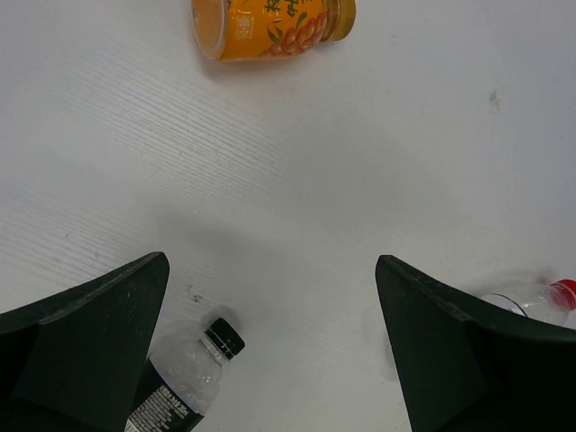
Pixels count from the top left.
Is it the case that the orange bottle at 270,23 lies farther from the camera than pixel 223,214? Write 1 for yes and 0 for no.
Answer: 0
What distance is pixel 406,32 from the camera at?
Answer: 0.327 meters
Give an estimate of the distance between pixel 236,250 and the orange bottle at 270,23.
Answer: 0.171 meters
Give the depth of pixel 528,152 relative to the camera.
Answer: 0.388 meters
Is pixel 470,181 or is pixel 552,338 the farther one from the camera?
Answer: Pixel 470,181
For this image, determine the depth of pixel 110,266.
Answer: 0.270 meters
